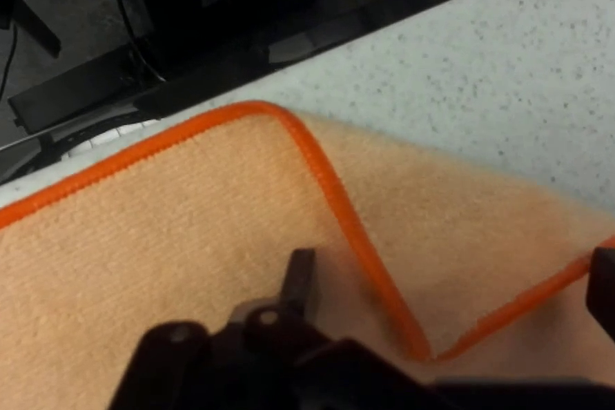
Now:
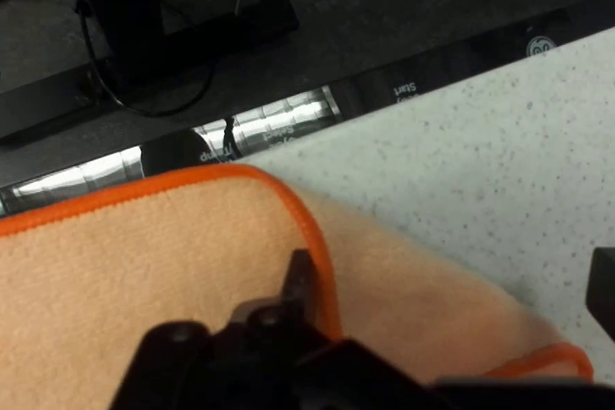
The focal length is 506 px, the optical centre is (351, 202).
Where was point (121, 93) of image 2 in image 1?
[162, 71]
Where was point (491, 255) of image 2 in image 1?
[591, 137]
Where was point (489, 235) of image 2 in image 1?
[587, 118]
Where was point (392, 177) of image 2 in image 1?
[488, 61]
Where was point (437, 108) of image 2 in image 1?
out of view
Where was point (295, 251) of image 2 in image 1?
on the gripper
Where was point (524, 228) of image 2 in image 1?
out of view
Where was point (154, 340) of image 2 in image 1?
on the gripper
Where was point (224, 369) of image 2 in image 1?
on the gripper
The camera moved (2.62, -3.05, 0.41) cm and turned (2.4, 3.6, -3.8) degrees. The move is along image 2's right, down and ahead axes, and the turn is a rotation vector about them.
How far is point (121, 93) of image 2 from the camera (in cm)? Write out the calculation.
Same point in image 1: (162, 71)
Lens distortion: small
Without the rotation = (162, 71) rotated by (-2.4, -3.6, 3.8) degrees = (136, 77)
Parallax in y = 77 - 93 = -16 px
Pixels from centre = 77 - 202 = -125 px
Depth = (focal length * move down - pixels from centre * move ahead) / parallax = (506 * (-3.05) - (-125) * 0.41) / (-16) = (-1543.3 - (-51.25)) / (-16) = -1492.05 / (-16) = 93.3 cm
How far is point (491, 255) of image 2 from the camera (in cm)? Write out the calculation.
Same point in image 1: (591, 137)
Lens distortion: small
Without the rotation = (591, 137) rotated by (-2.4, -3.6, 3.8) degrees = (555, 174)
Parallax in y = 174 - 255 = -81 px
Pixels from centre = 174 - 202 = -28 px
Depth = (focal length * move down - pixels from centre * move ahead) / parallax = (506 * (-3.05) - (-28) * 0.41) / (-81) = (-1543.3 - (-11.48)) / (-81) = -1531.82 / (-81) = 18.9 cm
